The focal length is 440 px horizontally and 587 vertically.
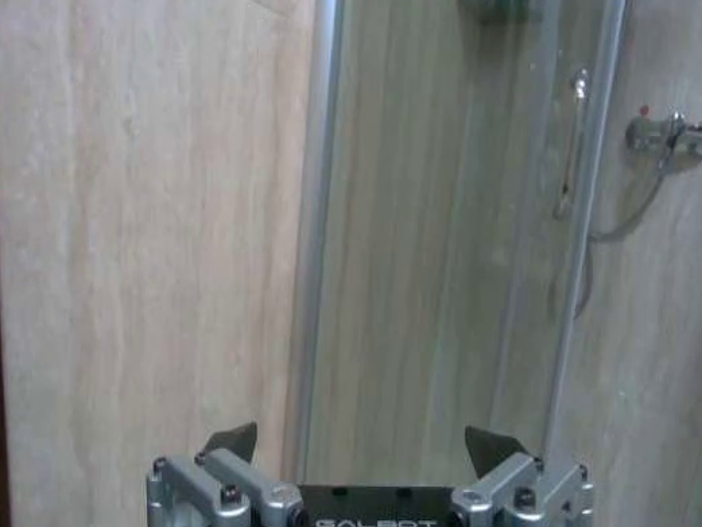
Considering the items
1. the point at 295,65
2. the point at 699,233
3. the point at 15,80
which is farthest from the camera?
the point at 699,233

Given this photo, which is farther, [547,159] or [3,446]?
[547,159]

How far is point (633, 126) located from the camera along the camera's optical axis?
1.20 meters

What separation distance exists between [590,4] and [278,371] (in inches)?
25.14

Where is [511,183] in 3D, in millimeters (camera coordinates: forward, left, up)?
(646, -233, 86)

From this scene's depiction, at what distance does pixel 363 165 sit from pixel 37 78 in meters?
0.47

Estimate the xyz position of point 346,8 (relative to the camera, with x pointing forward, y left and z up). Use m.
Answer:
(0.775, 0.006, 0.329)

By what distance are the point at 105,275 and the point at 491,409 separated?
55.5 centimetres

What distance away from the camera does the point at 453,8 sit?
2.228 ft

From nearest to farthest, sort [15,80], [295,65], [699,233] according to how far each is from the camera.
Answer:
[15,80] → [295,65] → [699,233]

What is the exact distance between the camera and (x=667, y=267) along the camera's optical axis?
1172 mm

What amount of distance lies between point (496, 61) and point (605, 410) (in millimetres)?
963

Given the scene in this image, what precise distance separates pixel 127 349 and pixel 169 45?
11.54 inches

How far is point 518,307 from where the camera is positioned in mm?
649

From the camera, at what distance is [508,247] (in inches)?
25.60

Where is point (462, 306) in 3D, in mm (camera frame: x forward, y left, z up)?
(688, -175, -51)

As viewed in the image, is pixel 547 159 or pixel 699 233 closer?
pixel 547 159

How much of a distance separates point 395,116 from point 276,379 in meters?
0.41

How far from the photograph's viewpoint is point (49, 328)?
1.553 feet

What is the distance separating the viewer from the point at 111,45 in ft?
1.62

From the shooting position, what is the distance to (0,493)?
1.435 feet

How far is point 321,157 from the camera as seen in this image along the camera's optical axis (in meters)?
0.79

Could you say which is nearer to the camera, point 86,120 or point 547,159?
point 86,120
